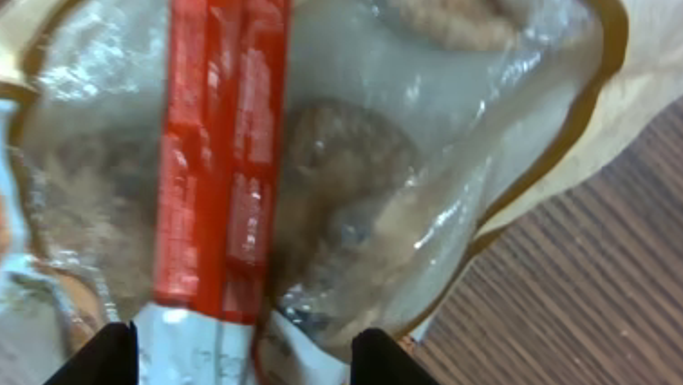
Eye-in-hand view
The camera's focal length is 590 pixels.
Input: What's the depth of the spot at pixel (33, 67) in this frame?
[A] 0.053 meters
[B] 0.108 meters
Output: B
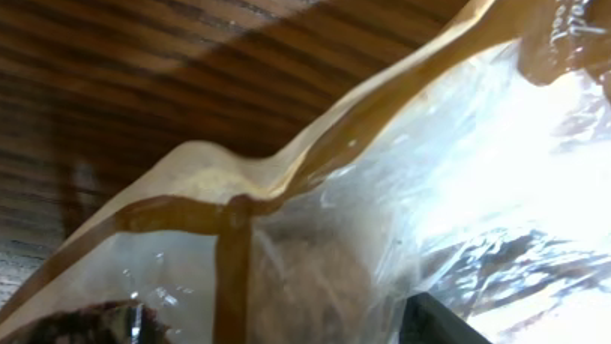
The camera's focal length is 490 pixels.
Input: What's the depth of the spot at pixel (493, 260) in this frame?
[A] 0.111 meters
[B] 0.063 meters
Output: A
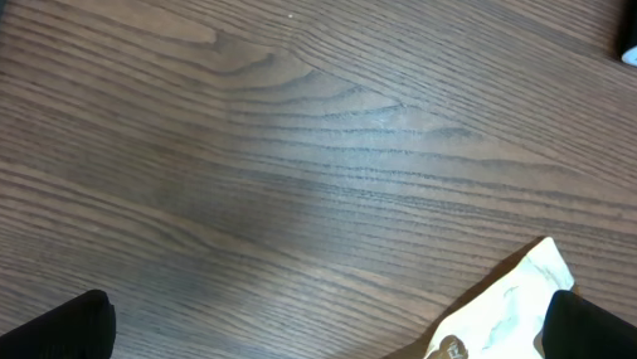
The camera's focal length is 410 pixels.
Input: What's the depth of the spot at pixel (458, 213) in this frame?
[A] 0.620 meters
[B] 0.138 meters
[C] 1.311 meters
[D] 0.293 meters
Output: D
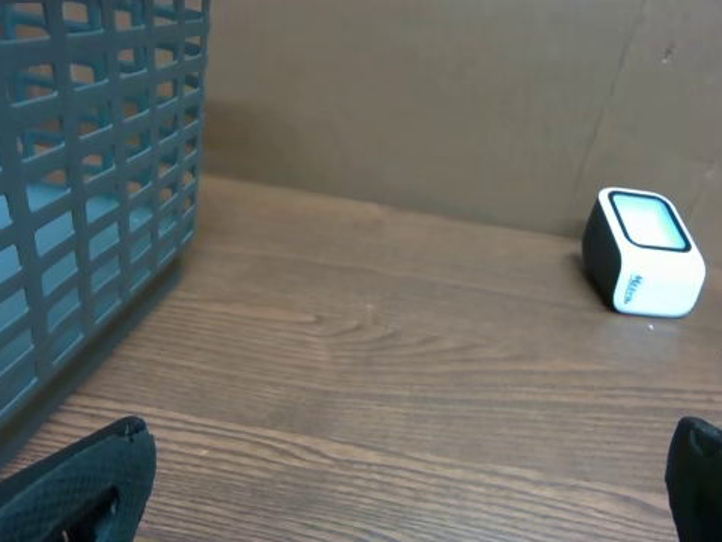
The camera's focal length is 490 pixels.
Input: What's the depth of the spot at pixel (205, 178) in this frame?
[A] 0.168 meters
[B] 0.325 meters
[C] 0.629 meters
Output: C
